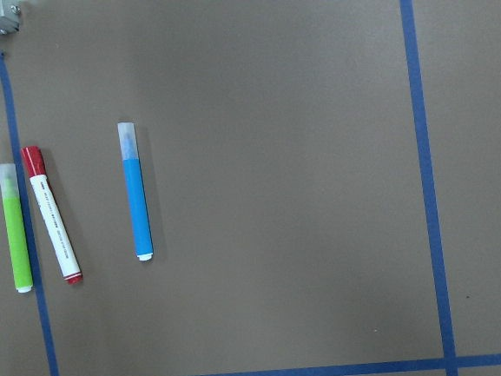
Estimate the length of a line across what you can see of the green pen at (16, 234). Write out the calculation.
True span ≈ 13.5 cm
Edges: (5, 163), (25, 292)
Apparent span = sqrt((25 - 5)^2 + (292 - 163)^2) = 131 px
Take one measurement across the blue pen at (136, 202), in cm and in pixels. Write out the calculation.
True span ≈ 13.3 cm
Edges: (125, 122), (145, 260)
Apparent span = sqrt((145 - 125)^2 + (260 - 122)^2) = 139 px
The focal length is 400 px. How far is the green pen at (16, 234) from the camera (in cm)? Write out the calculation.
Distance from the camera = focal length * true span / apparent span = 400 * 13.5 / 131 = 41.2 cm
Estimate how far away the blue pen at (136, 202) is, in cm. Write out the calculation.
Distance from the camera = focal length * true span / apparent span = 400 * 13.3 / 139 = 38.3 cm
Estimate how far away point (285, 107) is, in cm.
36.7
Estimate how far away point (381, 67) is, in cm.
35.1
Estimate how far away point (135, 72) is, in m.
0.390
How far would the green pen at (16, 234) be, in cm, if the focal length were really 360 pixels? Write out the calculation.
Distance from the camera = focal length * true span / apparent span = 360 * 13.5 / 131 = 37.1 cm
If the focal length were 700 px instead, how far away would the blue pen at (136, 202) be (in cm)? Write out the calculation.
Distance from the camera = focal length * true span / apparent span = 700 * 13.3 / 139 = 67.0 cm
